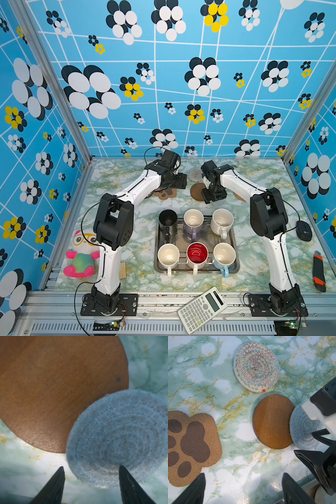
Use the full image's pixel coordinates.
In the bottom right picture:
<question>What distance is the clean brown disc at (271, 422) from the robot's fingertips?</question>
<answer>14.6cm</answer>
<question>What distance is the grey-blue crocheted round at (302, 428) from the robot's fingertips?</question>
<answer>19.2cm</answer>
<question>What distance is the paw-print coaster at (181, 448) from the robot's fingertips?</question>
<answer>13.4cm</answer>
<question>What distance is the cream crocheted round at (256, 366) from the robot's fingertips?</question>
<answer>21.0cm</answer>
